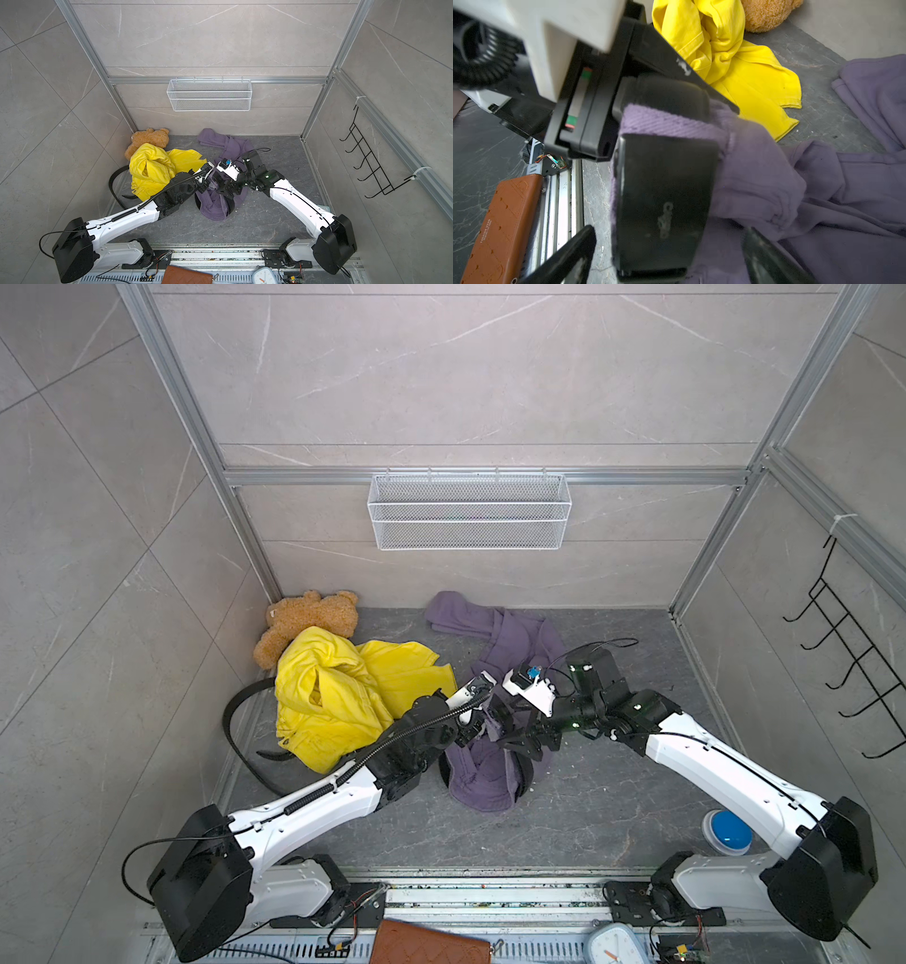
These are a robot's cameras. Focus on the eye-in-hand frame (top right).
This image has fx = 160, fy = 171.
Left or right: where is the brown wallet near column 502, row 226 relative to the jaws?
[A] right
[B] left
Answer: [B]
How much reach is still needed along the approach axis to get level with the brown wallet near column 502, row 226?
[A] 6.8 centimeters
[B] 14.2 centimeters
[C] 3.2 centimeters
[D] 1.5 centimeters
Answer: [B]
